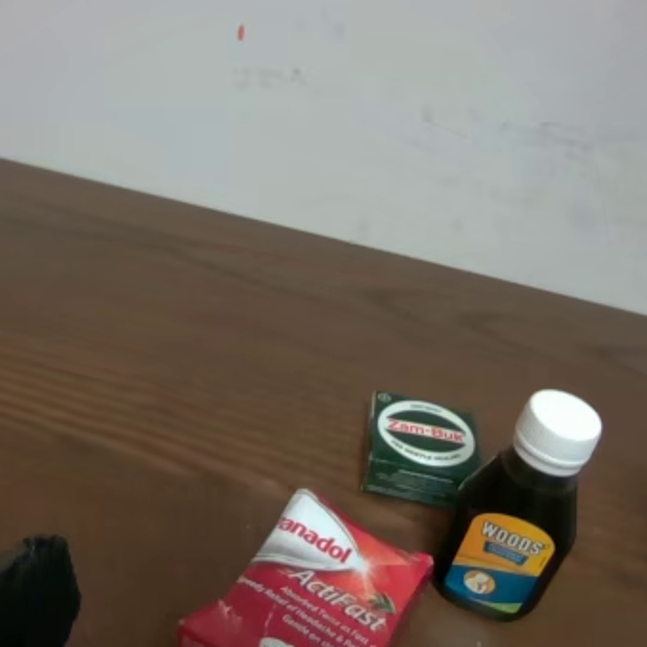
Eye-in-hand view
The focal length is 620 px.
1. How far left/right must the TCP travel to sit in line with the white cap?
0.078 metres to the right
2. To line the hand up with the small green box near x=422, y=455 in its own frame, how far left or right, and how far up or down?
0.037 metres to the right and 0.128 metres down
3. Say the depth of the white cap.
0.232 metres
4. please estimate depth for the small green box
0.334 metres
